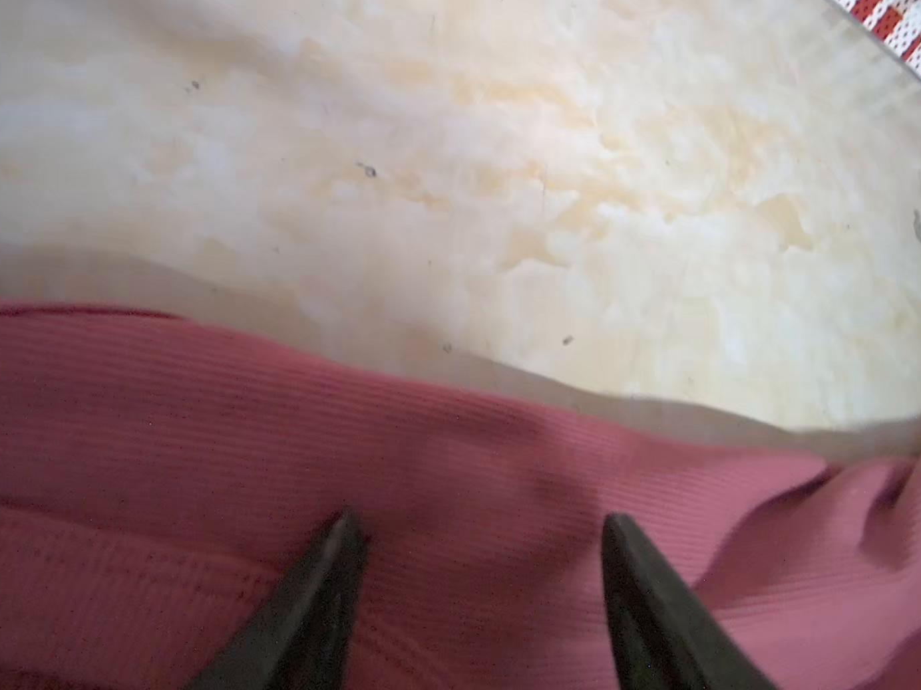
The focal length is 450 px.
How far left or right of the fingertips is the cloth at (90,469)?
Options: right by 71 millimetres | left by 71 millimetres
left by 71 millimetres
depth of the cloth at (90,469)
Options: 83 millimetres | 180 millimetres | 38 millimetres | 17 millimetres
83 millimetres
